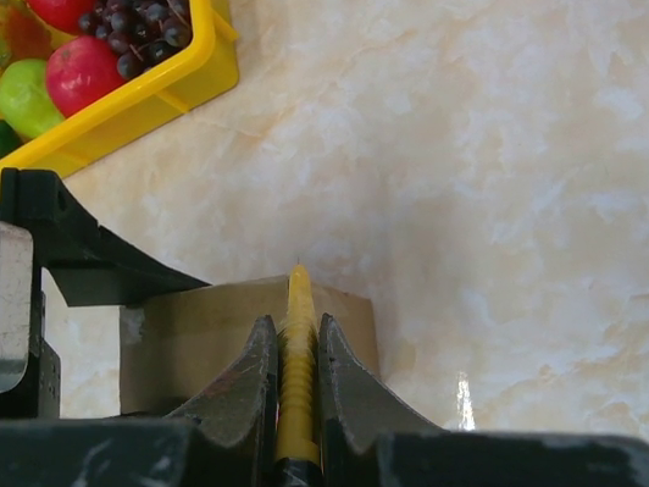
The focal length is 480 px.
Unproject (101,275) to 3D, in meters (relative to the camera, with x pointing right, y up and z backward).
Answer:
(-0.102, -0.015, -0.216)

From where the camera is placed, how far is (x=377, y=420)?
75 mm

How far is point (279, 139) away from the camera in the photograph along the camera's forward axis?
1.206 ft

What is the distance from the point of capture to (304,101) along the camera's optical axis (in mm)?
365

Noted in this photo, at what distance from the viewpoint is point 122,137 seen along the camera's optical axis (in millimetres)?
428

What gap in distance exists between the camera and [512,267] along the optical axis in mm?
273

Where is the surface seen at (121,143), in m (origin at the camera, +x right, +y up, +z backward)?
(-0.187, 0.092, -0.439)

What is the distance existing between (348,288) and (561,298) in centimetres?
12.6

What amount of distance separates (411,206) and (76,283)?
7.78 inches

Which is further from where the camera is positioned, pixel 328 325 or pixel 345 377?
pixel 328 325

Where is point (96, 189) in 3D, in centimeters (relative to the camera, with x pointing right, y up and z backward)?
(-21.6, 5.1, -45.1)

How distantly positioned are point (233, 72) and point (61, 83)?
0.14m

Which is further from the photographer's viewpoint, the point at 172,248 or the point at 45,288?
the point at 45,288

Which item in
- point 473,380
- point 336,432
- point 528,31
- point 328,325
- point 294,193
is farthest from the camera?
point 294,193

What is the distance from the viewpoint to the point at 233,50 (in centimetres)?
39.9

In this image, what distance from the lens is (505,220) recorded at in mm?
281

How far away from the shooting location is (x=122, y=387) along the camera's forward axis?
0.25m

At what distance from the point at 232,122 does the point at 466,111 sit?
0.19 meters

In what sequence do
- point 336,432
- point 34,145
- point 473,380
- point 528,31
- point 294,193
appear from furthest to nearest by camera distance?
1. point 34,145
2. point 294,193
3. point 528,31
4. point 473,380
5. point 336,432

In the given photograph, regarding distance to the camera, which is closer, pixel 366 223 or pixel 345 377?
pixel 345 377

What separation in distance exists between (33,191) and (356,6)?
0.914ft

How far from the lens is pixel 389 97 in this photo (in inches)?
13.12
